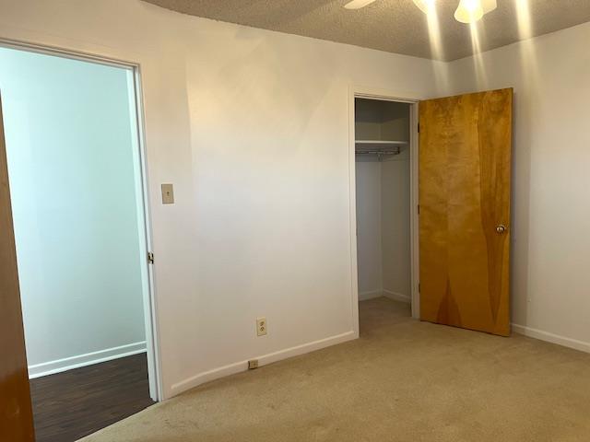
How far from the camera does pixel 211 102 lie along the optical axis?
2.62 metres

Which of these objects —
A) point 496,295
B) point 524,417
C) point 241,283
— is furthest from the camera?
point 496,295

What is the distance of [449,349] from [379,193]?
1.93 metres

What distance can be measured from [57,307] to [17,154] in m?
1.10

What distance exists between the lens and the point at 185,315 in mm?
2607

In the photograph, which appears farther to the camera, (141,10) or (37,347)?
(37,347)

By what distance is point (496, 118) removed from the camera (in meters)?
3.23

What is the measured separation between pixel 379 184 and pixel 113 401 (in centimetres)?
320

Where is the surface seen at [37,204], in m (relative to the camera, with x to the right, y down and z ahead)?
(-1.79, -0.11, 2.95)

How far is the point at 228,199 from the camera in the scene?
2746 millimetres

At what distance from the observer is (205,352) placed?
2730 millimetres

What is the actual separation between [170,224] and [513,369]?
239 centimetres

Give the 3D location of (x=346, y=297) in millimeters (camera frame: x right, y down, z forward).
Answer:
(406, 611, 3365)

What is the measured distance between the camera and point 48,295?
9.93ft

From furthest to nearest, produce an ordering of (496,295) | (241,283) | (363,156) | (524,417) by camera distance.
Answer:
(363,156) > (496,295) > (241,283) > (524,417)

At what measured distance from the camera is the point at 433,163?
3572mm

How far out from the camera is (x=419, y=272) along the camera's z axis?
12.5 feet

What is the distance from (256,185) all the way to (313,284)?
0.88m

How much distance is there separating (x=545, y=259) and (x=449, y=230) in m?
0.72

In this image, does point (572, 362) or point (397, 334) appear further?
point (397, 334)

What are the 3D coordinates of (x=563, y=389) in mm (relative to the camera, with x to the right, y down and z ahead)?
(1590, 1001, 2510)

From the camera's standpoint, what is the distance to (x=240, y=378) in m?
2.79

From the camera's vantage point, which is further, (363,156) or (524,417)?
(363,156)
